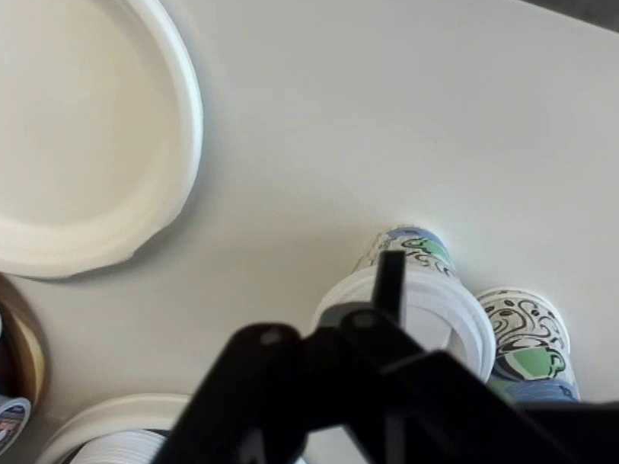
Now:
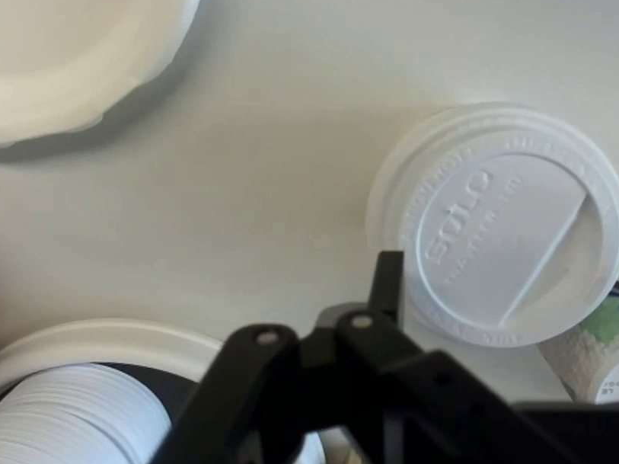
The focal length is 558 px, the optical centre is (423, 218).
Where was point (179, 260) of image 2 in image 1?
[197, 347]
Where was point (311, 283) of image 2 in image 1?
hidden
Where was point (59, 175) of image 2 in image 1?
[105, 290]
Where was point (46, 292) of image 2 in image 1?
[100, 375]
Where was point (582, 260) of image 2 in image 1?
hidden
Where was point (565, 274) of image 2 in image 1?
hidden
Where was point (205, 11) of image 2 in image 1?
[204, 169]
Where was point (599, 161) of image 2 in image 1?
[463, 301]
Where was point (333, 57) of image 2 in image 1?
[301, 195]
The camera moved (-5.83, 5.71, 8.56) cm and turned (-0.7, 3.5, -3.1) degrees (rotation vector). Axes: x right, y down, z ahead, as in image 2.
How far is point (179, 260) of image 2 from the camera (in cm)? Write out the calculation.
In image 1: (197, 347)
Lens distortion: small
Without the rotation = (197, 347) rotated by (0.7, -3.5, 3.1) degrees = (150, 330)
Shift in y = 330 - 260 = 70 px
Pixels from centre = 330 - 218 = 112 px
Depth = (focal length × move down - pixels from centre × move ahead) / shift = (558 × 5.71 - 112 × 8.56) / 70 = (3186.18 - 958.72) / 70 = 2227.46 / 70 = 31.8 cm
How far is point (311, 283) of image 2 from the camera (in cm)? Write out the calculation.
In image 1: hidden, so can't triangulate
Estimated depth ≈ 32.8 cm
